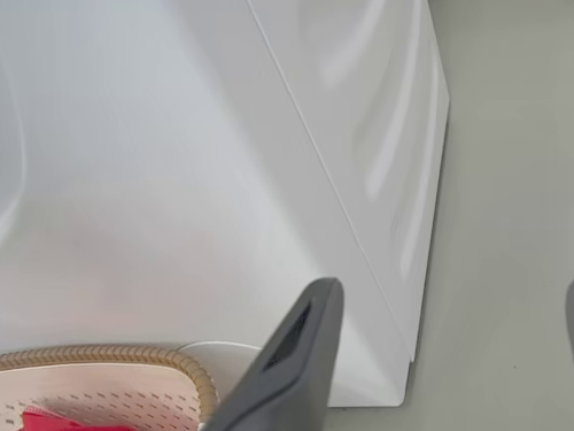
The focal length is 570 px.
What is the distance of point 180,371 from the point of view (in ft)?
1.327

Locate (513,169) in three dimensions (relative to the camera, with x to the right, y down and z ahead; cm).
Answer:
(24.8, -5.1, 58.8)

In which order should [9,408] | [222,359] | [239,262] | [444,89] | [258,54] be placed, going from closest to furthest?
1. [258,54]
2. [239,262]
3. [222,359]
4. [9,408]
5. [444,89]

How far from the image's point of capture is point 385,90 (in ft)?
1.485

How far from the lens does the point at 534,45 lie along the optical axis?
73.2cm

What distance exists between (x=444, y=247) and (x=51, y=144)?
376 mm

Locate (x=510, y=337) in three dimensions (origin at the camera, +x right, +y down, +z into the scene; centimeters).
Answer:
(18.7, 10.5, 45.3)

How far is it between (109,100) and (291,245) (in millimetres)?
108

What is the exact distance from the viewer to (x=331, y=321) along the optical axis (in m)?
0.098

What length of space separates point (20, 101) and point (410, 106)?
333 mm

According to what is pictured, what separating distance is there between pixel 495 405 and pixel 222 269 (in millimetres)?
242

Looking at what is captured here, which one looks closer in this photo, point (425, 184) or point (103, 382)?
point (103, 382)

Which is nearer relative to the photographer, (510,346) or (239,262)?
(239,262)

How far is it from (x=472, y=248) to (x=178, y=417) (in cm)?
29.5

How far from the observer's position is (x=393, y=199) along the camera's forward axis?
45.2 centimetres

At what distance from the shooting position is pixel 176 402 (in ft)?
1.436

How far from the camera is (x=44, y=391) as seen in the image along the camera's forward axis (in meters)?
0.486

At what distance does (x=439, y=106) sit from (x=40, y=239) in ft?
1.437

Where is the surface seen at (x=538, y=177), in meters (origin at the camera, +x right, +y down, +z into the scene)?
(0.267, -0.040, 0.565)

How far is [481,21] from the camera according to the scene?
82.5 centimetres

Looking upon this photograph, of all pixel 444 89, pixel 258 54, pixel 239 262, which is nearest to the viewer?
pixel 258 54

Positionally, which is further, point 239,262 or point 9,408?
point 9,408

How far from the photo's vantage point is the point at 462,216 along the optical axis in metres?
0.571
